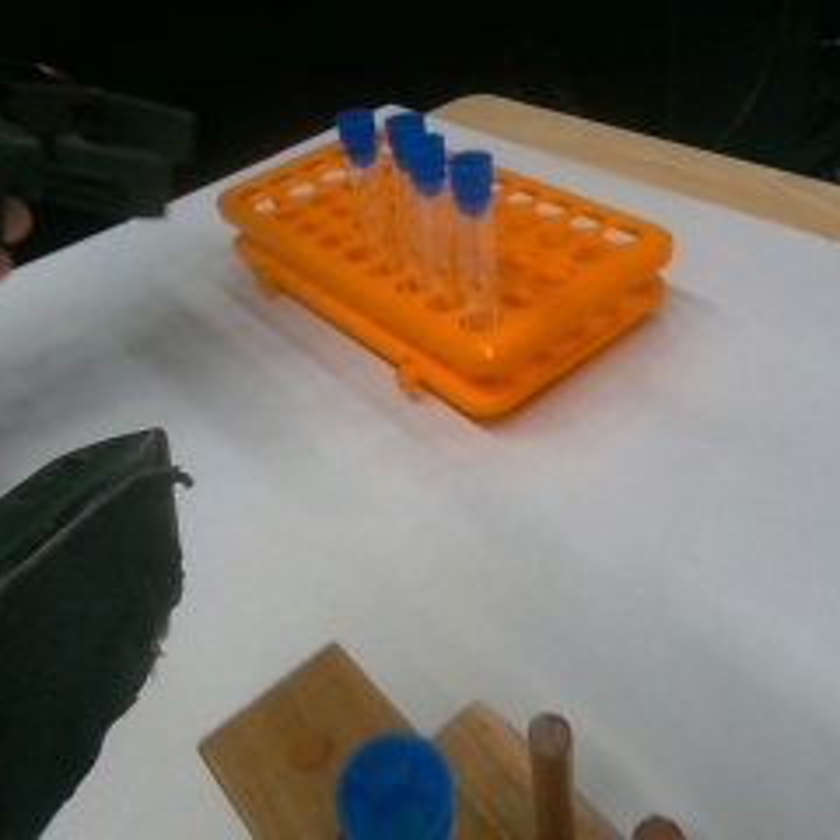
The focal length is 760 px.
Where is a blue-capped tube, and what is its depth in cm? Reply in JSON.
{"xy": [393, 789], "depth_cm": 10.3}
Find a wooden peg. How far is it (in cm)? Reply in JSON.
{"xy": [551, 768], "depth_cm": 15.8}
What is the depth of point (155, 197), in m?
0.29
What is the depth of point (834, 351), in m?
0.34
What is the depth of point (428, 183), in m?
0.28
